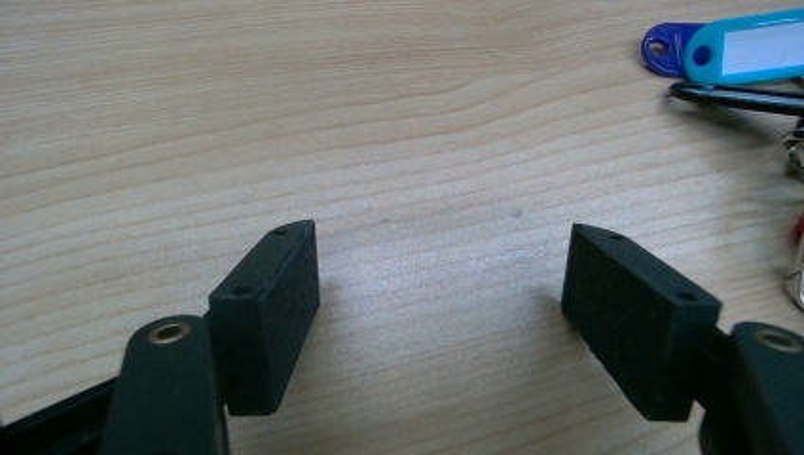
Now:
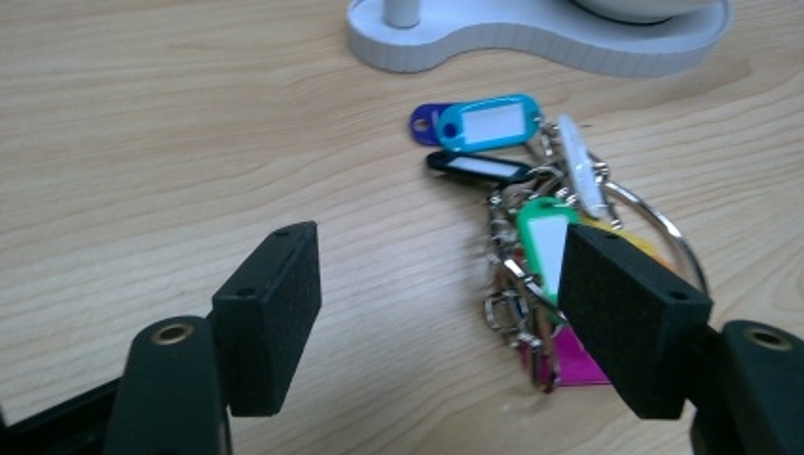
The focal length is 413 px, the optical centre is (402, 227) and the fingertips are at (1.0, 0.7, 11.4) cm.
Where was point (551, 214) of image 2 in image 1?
out of view
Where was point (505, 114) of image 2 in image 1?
[781, 36]
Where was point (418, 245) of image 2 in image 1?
[672, 193]
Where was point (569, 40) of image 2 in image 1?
out of view
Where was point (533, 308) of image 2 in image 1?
out of view
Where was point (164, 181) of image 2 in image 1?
[352, 93]
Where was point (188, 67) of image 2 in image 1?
out of view
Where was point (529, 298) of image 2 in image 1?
out of view
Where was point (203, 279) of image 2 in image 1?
[407, 207]
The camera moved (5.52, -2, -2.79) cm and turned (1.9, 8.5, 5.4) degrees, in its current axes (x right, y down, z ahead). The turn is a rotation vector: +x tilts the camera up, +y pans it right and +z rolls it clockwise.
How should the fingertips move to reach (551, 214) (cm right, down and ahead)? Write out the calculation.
In image 1: out of view, so can't triangulate
Depth by eye ≈ 14.5 cm
Right of the camera = (x − centre x) × depth ÷ focal length = (551 − 402) × 14.5 ÷ 413 = 5.2 cm
Down from the camera = (y − centre y) × depth ÷ focal length = (214 − 227) × 14.5 ÷ 413 = -0.5 cm
Offset = (right, down, depth) − fingertips = (5.2, -0.5, 14.5) − (1.0, 0.7, 11.4) = (4.2, -1.2, 3.1) cm
Is that point where the fingertips would close? no
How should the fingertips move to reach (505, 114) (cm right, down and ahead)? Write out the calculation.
In image 1: (781, 36)
Lens distortion: small
With the camera's turn undone = (781, 36) rotated by (-1.9, -8.5, -5.4) degrees = (661, 44)
Parallax in x = 661 − 505 = 156 px
Pixels from centre = 661 − 402 = 259 px
Depth = (focal length × move right − pixels from centre × move ahead) ÷ parallax = (413 × 5.52 − 259 × (-2.79)) ÷ 156 = (2279.76 − (-722.61)) ÷ 156 = 3002.37 ÷ 156 = 19.2 cm
Right of the camera = (x − centre x) × depth ÷ focal length = (505 − 402) × 19.2 ÷ 413 = 4.8 cm
Down from the camera = (y − centre y) × depth ÷ focal length = (114 − 227) × 19.2 ÷ 413 = -5.3 cm
Offset = (right, down, depth) − fingertips = (4.8, -5.3, 19.2) − (1.0, 0.7, 11.4) = (3.8, -6.0, 7.8) cm
Is that point where the fingertips would close? no
